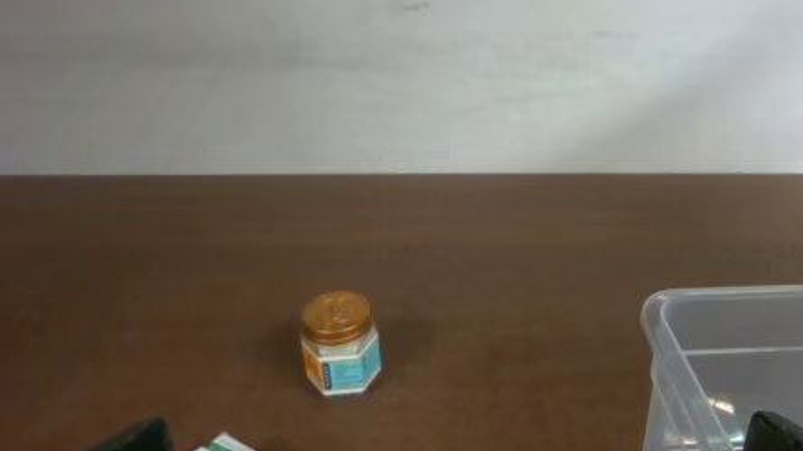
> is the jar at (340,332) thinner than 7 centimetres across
yes
